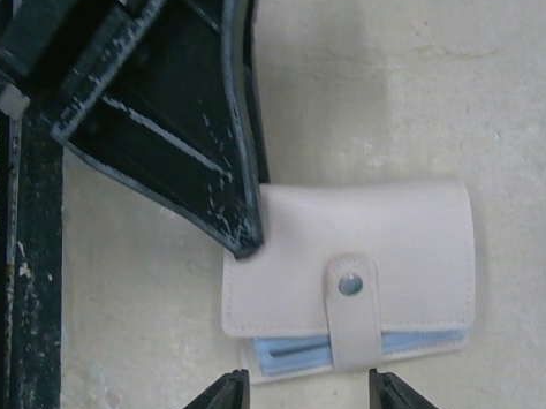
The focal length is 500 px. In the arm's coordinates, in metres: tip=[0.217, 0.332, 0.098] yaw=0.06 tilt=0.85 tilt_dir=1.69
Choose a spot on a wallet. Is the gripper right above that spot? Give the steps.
Wallet: pixel (349, 297)
Where the gripper would land: (321, 341)
Error right in the picture ≈ 0.011 m
Error up in the picture ≈ 0.018 m
Picture right, in the arm's axes = (cos(yaw), sin(yaw)) = (cos(0.06), sin(0.06)) = (0.998, 0.060)
Picture up, in the arm's axes = (-sin(yaw), cos(yaw)) = (-0.060, 0.998)
Move = error right * picture right + error up * picture up = 0.011 * (0.998, 0.060) + 0.018 * (-0.060, 0.998) = (0.010, 0.019) m
Goal = tip + move = (0.217, 0.332) + (0.010, 0.019) = (0.227, 0.351) m
Length of the move = sqrt(0.010^2 + 0.019^2) = 0.021 m
Lined up (within 0.02 m)? 0.021 >= 0.02, so no
